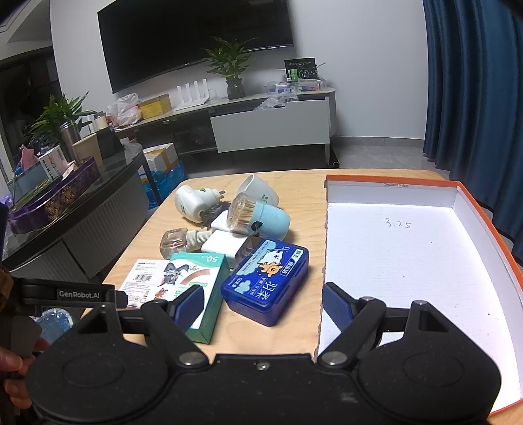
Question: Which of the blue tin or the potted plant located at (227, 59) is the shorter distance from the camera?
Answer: The blue tin.

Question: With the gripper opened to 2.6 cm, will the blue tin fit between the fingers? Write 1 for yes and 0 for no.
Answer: 0

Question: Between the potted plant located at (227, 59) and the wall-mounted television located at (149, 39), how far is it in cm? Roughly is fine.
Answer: 68 cm.

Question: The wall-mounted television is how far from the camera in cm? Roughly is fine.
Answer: 115 cm.

